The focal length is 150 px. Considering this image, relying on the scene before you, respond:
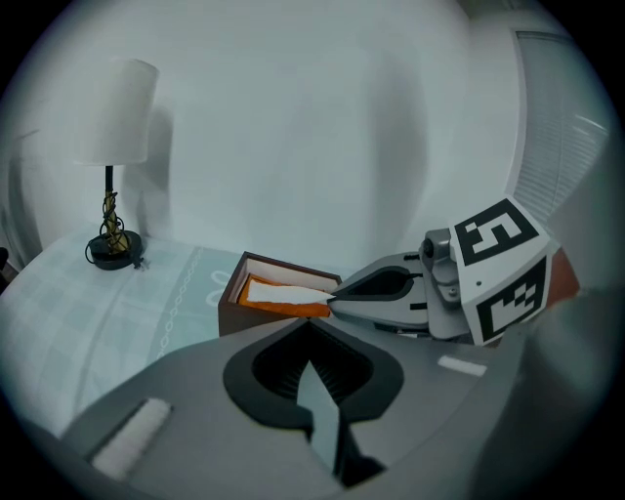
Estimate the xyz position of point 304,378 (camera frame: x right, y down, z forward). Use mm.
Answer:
(-13, 206, 189)

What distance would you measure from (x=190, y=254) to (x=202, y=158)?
232 mm

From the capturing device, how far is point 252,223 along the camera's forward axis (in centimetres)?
37.1

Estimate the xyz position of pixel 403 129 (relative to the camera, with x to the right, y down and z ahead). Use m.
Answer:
(0.283, -0.371, 0.336)

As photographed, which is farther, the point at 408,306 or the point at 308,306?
the point at 308,306

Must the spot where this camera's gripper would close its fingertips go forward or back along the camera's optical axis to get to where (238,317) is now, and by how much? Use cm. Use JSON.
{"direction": "forward", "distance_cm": 5.6}

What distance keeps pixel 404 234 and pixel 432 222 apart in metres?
0.166

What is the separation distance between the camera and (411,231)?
22.55 inches

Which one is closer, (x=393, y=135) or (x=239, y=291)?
(x=239, y=291)

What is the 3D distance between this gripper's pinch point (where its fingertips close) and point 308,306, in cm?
10.5

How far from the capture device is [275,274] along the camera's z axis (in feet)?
0.930

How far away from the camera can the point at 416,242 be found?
0.619m

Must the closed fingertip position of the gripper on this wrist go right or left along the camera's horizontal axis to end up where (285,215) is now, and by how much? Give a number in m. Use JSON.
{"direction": "left", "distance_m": 0.079}

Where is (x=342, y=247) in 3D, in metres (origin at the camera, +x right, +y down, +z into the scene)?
(0.104, -0.005, 0.502)

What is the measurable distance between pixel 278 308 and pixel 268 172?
30.1 centimetres

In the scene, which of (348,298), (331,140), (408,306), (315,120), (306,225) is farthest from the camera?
(306,225)

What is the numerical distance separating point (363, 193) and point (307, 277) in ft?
1.015

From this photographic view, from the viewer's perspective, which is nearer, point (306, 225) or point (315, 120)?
point (315, 120)

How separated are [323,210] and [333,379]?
1.282ft

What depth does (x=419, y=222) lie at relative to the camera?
21.78 inches

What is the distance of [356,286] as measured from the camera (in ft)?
0.517

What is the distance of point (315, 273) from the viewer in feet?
0.985

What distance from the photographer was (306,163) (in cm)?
33.4

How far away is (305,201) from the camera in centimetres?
38.5

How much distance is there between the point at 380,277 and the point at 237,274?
0.633 ft

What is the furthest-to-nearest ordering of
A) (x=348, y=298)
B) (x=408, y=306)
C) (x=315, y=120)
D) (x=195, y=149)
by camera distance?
(x=315, y=120) → (x=195, y=149) → (x=348, y=298) → (x=408, y=306)

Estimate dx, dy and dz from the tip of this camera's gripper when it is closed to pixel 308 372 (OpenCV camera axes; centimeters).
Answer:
(-1.5, 15.1, 9.1)
